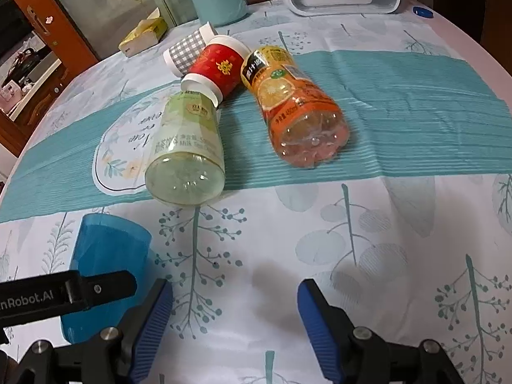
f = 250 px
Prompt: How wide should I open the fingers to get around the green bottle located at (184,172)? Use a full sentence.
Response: From the image, the width of the green bottle located at (184,172) is estimated at 2 inches.

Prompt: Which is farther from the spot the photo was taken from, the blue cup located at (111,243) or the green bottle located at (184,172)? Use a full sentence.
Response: Of the blue cup located at (111,243) and the green bottle located at (184,172), the one farther from the camera is the green bottle.

